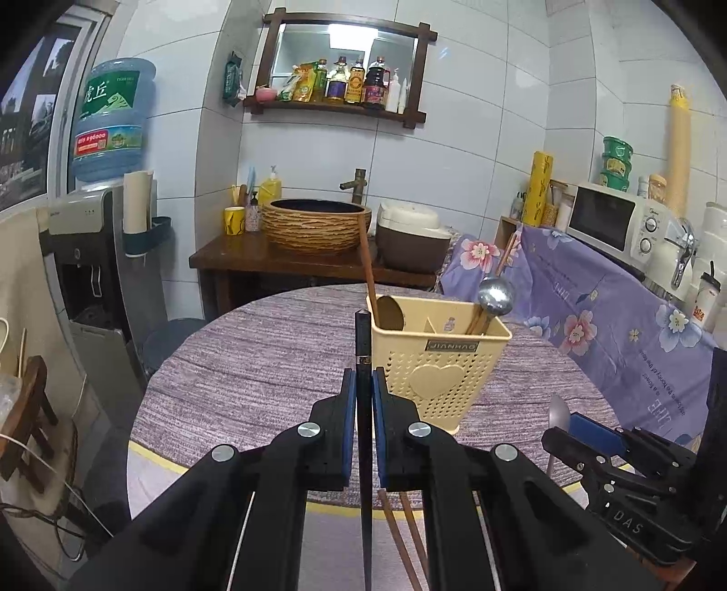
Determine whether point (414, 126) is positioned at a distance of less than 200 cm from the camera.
yes

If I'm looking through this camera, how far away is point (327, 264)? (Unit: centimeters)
80 cm

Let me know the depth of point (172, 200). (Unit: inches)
28 in

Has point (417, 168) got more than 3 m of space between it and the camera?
no

